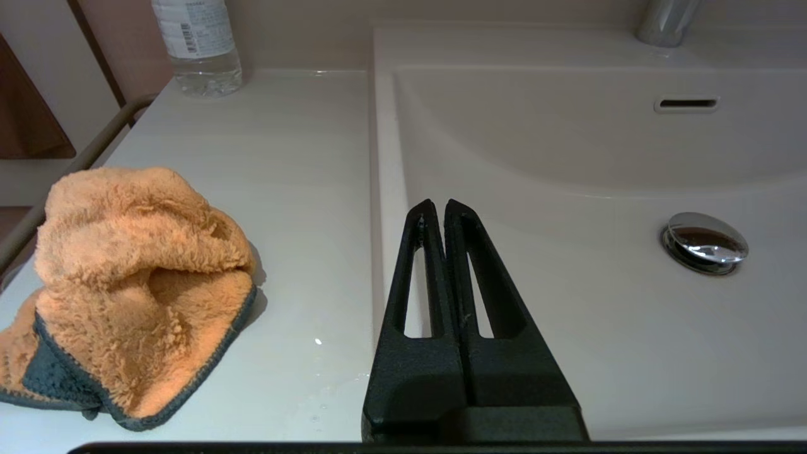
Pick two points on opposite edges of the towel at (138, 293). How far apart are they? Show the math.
Actual span ≈ 12.5 cm
Edge pixels: (97, 411), (180, 177)
Apparent span = √((180 - 97)² + (411 - 177)²) = 248 px
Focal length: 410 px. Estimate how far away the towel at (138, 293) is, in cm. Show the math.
Depth = focal length · actual span / apparent span = 410 · 12.5 / 248 = 20.7 cm
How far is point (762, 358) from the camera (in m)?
0.290
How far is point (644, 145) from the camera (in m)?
0.411
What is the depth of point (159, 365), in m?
0.207
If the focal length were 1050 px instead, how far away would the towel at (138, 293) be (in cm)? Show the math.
Depth = focal length · actual span / apparent span = 1050 · 12.5 / 248 = 52.9 cm
